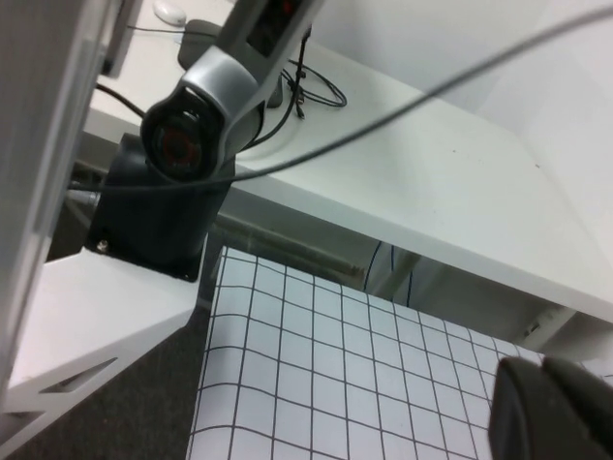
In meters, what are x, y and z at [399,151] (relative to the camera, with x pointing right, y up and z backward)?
(0.156, 0.132, -0.990)

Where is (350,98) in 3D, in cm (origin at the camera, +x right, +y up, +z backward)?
(8.0, 24.2, -107.8)

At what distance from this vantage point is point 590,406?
9.4cm

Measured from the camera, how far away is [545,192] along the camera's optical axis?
1102mm

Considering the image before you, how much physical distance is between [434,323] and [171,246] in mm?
429

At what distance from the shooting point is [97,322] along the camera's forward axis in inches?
18.18

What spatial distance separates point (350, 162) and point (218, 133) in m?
0.489

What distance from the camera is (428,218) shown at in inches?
33.60

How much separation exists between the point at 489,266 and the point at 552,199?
32.9 centimetres

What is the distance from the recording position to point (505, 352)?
807 millimetres

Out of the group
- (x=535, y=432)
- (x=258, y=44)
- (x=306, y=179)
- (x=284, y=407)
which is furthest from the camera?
(x=306, y=179)

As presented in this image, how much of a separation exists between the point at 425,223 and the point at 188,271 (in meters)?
0.422

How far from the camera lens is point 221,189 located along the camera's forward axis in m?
0.471

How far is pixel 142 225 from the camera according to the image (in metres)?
0.479

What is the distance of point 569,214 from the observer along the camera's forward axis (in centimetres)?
107.0

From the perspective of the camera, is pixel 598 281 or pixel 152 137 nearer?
pixel 152 137

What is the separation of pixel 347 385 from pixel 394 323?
14.5 centimetres

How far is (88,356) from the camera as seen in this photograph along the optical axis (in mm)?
444

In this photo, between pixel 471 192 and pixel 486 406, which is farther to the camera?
pixel 471 192

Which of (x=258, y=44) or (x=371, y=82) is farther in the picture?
(x=371, y=82)

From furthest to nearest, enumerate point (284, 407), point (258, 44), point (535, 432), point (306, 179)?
point (306, 179) → point (284, 407) → point (258, 44) → point (535, 432)

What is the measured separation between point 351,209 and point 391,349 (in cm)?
19.6

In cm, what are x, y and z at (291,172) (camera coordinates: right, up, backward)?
(-2.1, 7.8, -79.8)
